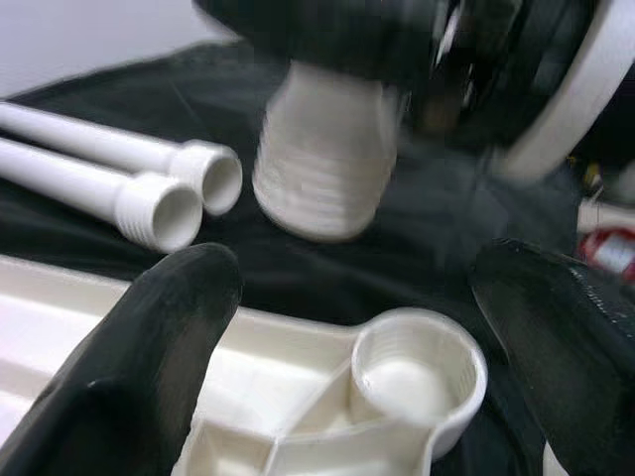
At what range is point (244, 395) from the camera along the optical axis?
164mm

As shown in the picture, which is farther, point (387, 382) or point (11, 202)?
point (11, 202)

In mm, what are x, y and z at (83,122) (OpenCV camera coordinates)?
(-232, -108, 391)

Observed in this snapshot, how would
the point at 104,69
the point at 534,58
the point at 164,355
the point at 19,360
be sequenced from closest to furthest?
the point at 164,355 < the point at 534,58 < the point at 19,360 < the point at 104,69

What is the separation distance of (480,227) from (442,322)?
112mm

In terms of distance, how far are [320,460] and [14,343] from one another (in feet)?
0.487

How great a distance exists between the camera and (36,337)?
0.184 meters

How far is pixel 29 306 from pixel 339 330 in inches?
6.14

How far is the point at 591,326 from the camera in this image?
61 mm

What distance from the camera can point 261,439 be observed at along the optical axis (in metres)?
0.147

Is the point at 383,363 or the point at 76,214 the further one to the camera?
the point at 76,214

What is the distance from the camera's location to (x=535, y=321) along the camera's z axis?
0.074 meters

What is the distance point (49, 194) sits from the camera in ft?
0.880

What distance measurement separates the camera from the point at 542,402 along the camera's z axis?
0.072m

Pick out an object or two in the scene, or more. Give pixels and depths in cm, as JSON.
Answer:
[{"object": "empty corner socket", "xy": [417, 371], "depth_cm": 18.0}]

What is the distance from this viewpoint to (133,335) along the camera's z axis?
0.059 m

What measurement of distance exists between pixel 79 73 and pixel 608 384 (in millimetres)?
601

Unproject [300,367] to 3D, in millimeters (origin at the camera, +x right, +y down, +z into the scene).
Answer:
(-9, 59, 178)
